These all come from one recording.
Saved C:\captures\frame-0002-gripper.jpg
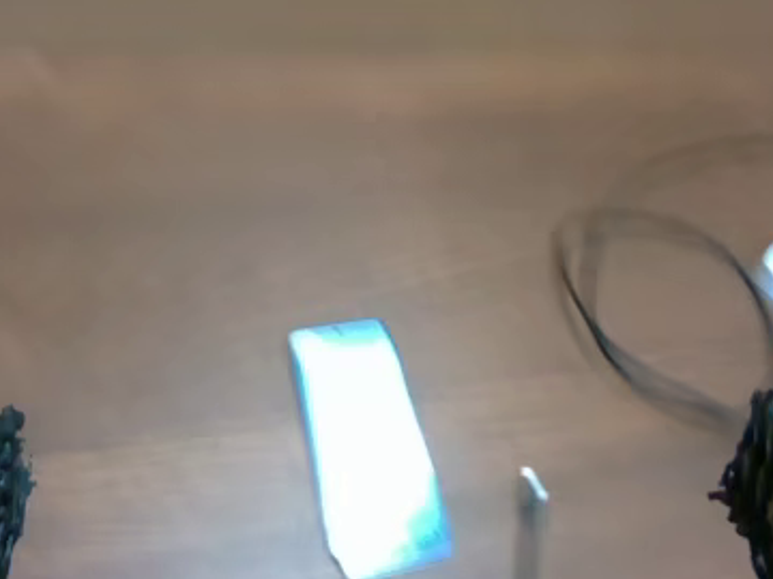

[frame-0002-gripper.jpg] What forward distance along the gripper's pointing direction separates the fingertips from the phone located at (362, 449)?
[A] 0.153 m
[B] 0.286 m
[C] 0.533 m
B
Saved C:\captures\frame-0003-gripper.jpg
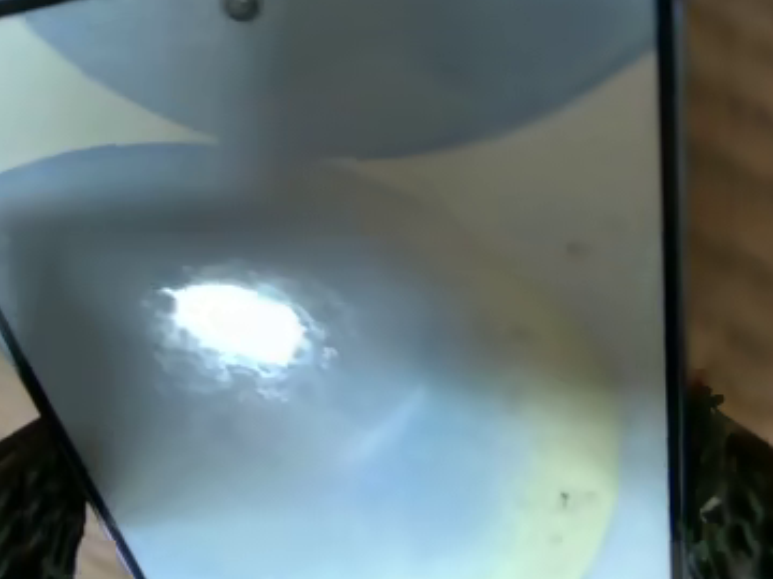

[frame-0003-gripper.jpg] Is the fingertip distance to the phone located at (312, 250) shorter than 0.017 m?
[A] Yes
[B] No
B
